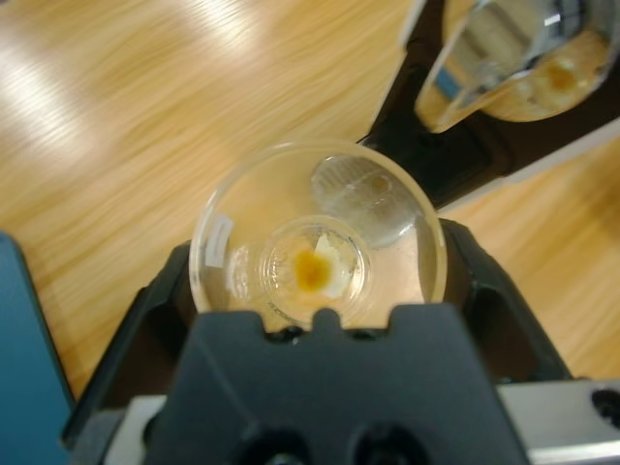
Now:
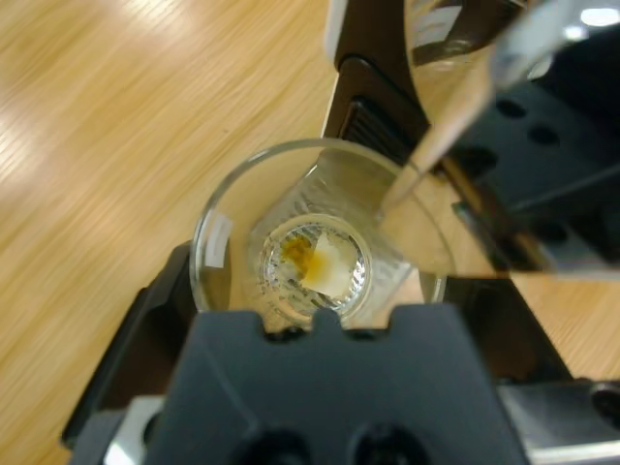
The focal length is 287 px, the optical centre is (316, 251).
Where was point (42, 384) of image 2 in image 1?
[138, 256]
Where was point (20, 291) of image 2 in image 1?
[139, 188]
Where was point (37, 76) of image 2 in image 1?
[180, 47]
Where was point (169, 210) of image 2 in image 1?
[254, 153]
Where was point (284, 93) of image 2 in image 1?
[348, 88]
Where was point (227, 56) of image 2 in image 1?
[313, 58]
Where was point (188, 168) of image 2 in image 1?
[273, 127]
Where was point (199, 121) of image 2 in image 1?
[286, 97]
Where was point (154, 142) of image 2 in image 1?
[253, 106]
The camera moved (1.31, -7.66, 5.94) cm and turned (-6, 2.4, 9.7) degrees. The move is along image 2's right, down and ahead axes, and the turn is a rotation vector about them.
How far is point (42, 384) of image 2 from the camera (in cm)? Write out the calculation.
Same point in image 1: (138, 256)
Lens distortion: too large to triangulate
Depth ≈ 17.3 cm
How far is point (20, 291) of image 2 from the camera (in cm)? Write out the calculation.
Same point in image 1: (139, 188)
Lens distortion: too large to triangulate
Depth ≈ 17.3 cm
